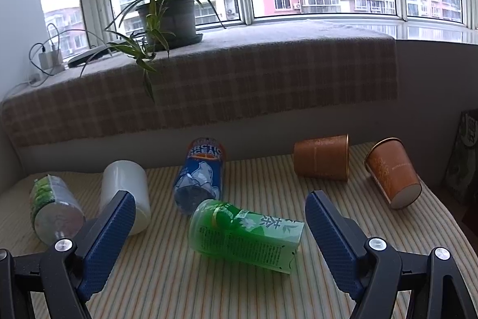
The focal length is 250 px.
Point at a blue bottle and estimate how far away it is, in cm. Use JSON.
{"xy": [199, 181], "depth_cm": 30.4}
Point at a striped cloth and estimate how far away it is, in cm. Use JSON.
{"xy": [169, 306], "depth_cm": 20.4}
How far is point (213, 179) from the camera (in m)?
0.32
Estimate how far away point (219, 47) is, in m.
0.42
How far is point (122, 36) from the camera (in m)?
0.38
